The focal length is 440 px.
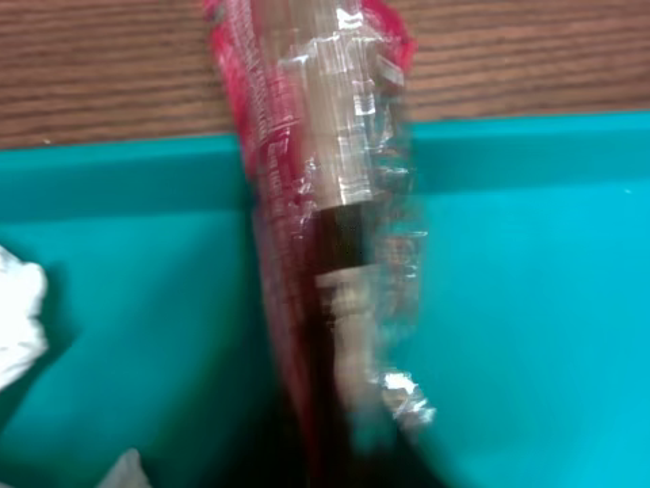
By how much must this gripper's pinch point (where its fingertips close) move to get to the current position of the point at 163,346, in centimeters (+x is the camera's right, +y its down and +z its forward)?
(-4.1, -0.9, 1.4)

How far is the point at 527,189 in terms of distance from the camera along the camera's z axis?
11.5 centimetres

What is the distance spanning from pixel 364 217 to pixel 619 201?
0.252 ft

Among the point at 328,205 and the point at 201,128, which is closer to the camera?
the point at 328,205

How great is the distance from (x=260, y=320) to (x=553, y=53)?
0.365ft

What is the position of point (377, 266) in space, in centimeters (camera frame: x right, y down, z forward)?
(1.0, 0.4, 8.8)

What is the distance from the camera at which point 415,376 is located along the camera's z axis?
11.0 centimetres

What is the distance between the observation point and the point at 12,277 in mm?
102

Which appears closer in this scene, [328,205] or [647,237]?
[328,205]

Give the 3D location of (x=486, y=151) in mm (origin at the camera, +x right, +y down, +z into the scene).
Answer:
(39, -22, 106)

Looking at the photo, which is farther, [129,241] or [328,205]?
[129,241]

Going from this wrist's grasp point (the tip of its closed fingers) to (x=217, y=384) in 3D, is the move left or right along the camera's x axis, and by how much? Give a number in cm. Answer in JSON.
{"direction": "left", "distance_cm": 2.7}

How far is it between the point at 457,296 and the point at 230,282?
58 millimetres

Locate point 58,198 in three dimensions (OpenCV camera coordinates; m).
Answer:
(-0.064, -0.011, 0.106)

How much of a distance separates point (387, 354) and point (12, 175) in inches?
3.82

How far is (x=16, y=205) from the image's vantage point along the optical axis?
0.348ft

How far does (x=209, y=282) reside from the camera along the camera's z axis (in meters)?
0.111

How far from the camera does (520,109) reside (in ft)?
0.402

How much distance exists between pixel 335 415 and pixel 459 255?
0.183ft

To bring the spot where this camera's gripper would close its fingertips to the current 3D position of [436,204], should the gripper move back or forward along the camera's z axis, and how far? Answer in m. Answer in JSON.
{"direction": "forward", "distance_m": 0.020}

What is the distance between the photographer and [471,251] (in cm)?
11.4

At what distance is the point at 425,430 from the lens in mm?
109

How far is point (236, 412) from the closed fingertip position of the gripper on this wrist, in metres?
0.026

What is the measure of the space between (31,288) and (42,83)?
57mm

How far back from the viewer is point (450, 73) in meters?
0.123
